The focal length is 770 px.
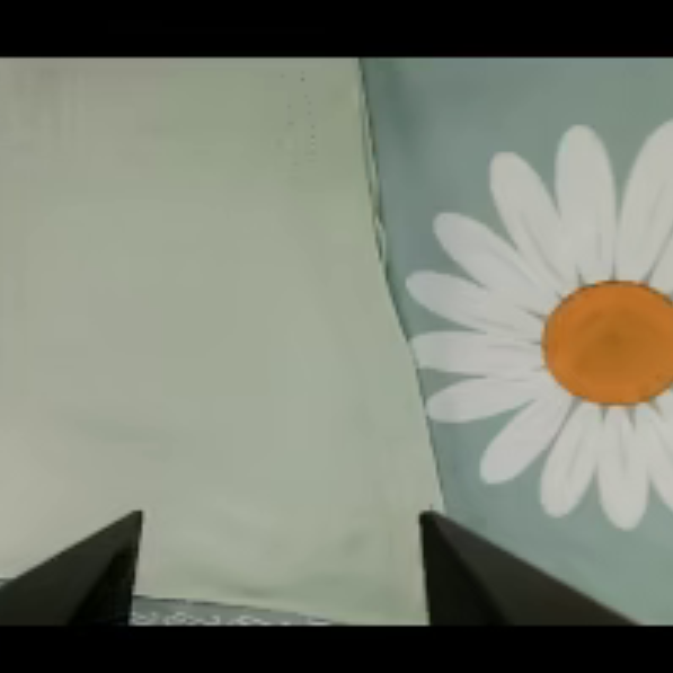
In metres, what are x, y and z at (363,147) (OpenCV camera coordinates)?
(0.008, -0.054, 0.229)

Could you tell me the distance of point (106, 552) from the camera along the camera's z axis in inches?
6.25

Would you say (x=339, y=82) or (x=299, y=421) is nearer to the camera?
(x=339, y=82)

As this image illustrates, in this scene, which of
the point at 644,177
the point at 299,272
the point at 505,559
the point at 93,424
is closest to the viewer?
the point at 505,559

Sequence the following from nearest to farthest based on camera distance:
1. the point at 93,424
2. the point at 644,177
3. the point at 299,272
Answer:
1. the point at 644,177
2. the point at 299,272
3. the point at 93,424

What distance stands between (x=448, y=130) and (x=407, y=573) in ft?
0.533

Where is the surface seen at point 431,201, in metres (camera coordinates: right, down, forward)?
(0.027, -0.039, 0.228)

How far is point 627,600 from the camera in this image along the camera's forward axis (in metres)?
0.262

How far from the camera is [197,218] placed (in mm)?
258

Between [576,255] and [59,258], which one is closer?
[576,255]

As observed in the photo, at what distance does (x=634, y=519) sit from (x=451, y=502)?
0.188 feet

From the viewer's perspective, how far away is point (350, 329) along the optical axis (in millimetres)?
256

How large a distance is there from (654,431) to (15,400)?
0.247 metres

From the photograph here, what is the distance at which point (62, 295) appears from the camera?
0.959 ft

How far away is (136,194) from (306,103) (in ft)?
0.230

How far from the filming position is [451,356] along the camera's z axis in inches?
9.72

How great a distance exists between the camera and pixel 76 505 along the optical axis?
0.337 meters

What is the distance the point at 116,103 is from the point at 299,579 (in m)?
0.193

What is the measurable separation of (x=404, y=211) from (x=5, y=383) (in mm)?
191

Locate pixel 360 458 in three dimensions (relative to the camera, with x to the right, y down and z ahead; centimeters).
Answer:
(0.8, 4.3, 27.6)

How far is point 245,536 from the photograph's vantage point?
31.1cm

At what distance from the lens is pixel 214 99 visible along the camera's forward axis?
0.784ft

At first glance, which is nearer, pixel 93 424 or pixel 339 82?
pixel 339 82
